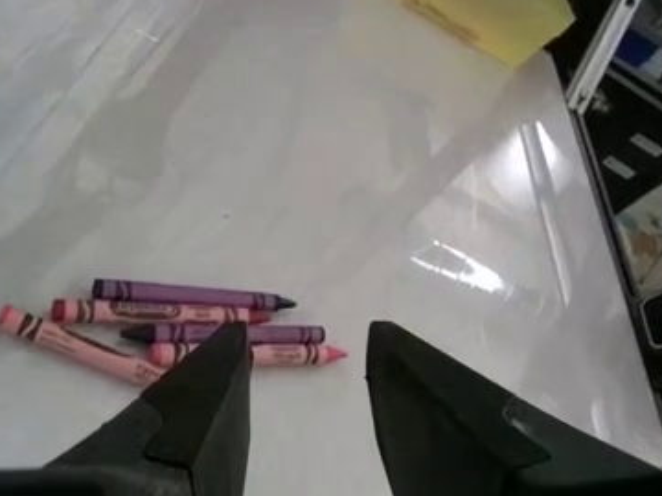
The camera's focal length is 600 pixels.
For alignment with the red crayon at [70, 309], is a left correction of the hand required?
Yes.
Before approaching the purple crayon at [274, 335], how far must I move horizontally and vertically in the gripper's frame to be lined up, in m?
It's 0.001 meters left and 0.066 meters down.
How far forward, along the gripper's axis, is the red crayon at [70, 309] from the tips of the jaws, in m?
I'd say 0.101 meters.
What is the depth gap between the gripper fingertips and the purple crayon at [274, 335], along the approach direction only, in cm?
About 13.1 centimeters along the axis.
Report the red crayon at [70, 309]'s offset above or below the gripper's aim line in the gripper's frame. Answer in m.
Move 0.040 meters down.
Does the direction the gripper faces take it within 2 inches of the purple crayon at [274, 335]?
No.
